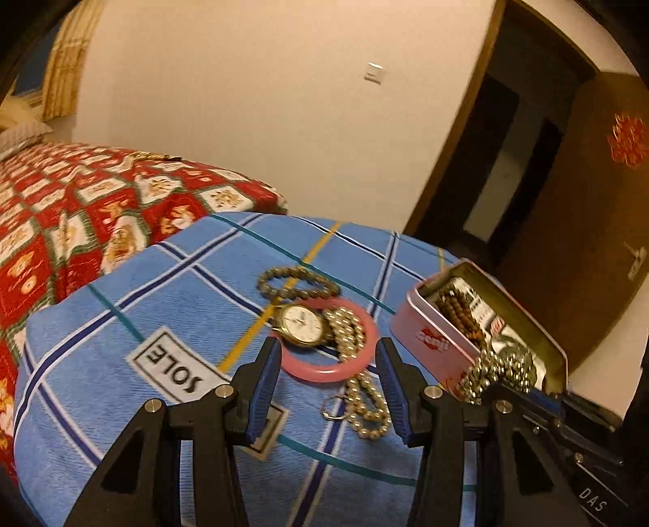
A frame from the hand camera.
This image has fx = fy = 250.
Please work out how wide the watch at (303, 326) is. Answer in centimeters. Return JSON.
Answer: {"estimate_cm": 3.9}
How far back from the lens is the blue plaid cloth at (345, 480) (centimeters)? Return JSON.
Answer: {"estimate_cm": 10.6}
